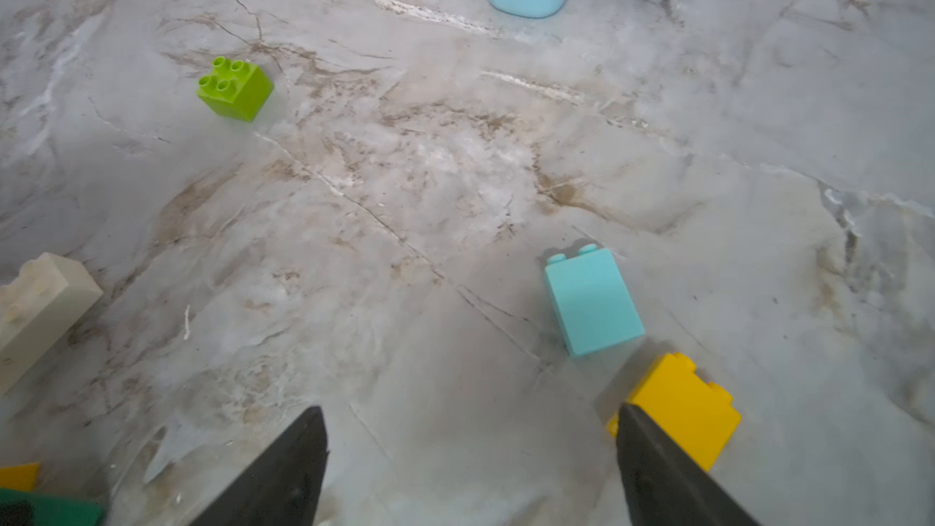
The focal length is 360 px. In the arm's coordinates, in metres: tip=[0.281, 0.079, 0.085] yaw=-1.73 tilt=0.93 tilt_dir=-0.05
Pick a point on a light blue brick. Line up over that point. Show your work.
Light blue brick: at (592, 301)
Spot straight below the gripper: (499, 420)
Offset right in the image ≈ 0.044 m
Offset up in the image ≈ 0.044 m
Image right, in the arm's axes = (cos(yaw), sin(yaw)) = (cos(-1.73), sin(-1.73)) = (-0.159, -0.987)
Image up, in the arm's axes = (-sin(yaw), cos(yaw)) = (0.987, -0.159)
Move = offset right × image right + offset up × image up = 0.044 × (-0.159, -0.987) + 0.044 × (0.987, -0.159) = (0.036, -0.050) m
New position = tip + move = (0.281, 0.079) + (0.036, -0.050) = (0.317, 0.029) m
Length of the move = √(0.036² + (-0.050)²) = 0.062 m
Already lined up (within 0.02 m)? 0.062 ≥ 0.02, so no
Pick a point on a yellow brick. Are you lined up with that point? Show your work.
Yellow brick: at (685, 413)
Spot straight below the gripper: (499, 420)
Offset right in the image ≈ 0.074 m
Offset up in the image ≈ 0.003 m
Image right, in the arm's axes = (cos(yaw), sin(yaw)) = (cos(-1.73), sin(-1.73)) = (-0.159, -0.987)
Image up, in the arm's axes = (-sin(yaw), cos(yaw)) = (0.987, -0.159)
Move = offset right × image right + offset up × image up = 0.074 × (-0.159, -0.987) + 0.003 × (0.987, -0.159) = (-0.009, -0.074) m
New position = tip + move = (0.281, 0.079) + (-0.009, -0.074) = (0.272, 0.005) m
Length of the move = √((-0.009)² + (-0.074)²) = 0.075 m
Lined up (within 0.02 m)? 0.075 ≥ 0.02, so no
